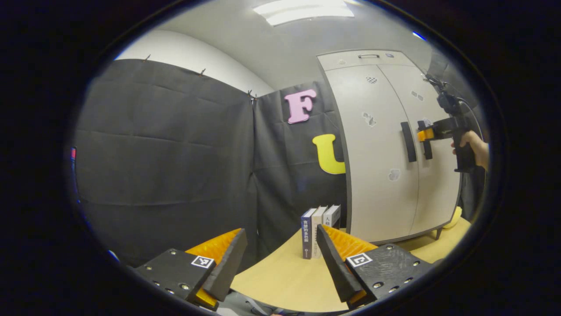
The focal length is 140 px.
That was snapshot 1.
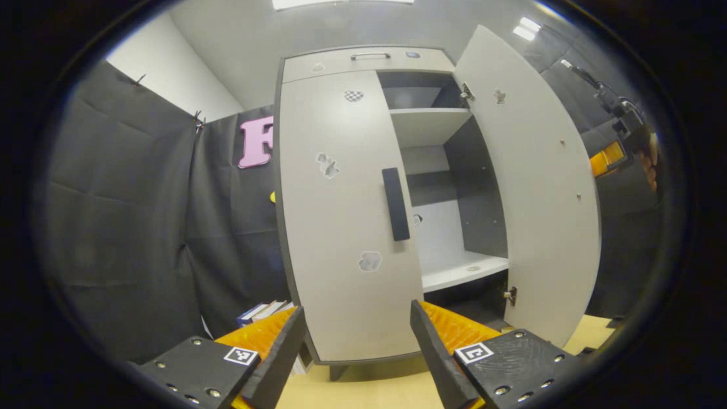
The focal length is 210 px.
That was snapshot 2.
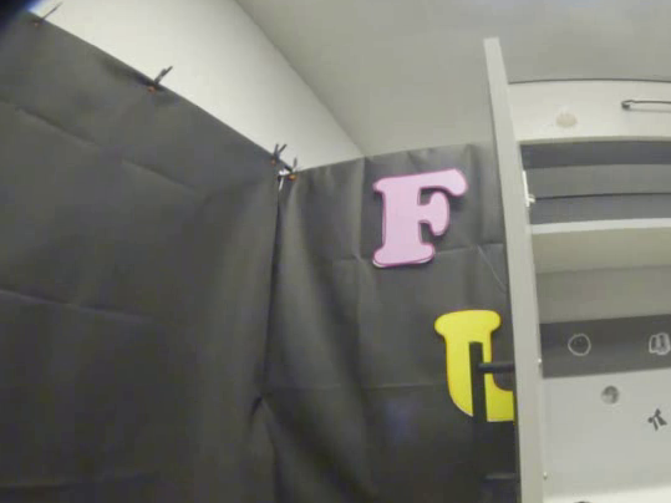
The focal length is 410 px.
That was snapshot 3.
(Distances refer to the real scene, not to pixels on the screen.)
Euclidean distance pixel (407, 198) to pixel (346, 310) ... 30.5 centimetres
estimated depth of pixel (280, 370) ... 90.9 centimetres
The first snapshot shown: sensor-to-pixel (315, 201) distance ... 104.2 centimetres
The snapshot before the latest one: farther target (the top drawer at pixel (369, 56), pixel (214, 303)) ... pixel (214, 303)
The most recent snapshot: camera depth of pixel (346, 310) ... 87.7 centimetres
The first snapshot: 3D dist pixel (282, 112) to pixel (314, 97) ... 33.5 centimetres
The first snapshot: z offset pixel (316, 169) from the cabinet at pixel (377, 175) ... 66.6 centimetres
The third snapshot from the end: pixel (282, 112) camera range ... 122.0 centimetres
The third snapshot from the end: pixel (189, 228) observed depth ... 59.9 centimetres
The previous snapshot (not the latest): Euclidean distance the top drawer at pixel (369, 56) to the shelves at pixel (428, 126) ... 30.5 centimetres
